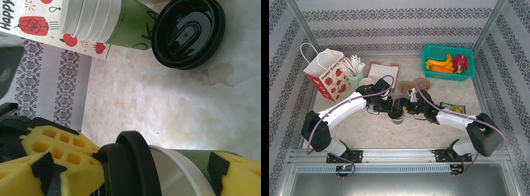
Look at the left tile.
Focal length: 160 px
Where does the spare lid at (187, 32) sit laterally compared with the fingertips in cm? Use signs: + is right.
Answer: 7.3
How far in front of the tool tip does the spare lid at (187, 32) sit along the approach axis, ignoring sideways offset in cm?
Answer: 15.2
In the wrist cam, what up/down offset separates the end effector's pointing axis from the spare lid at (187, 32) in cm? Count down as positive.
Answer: -6.1
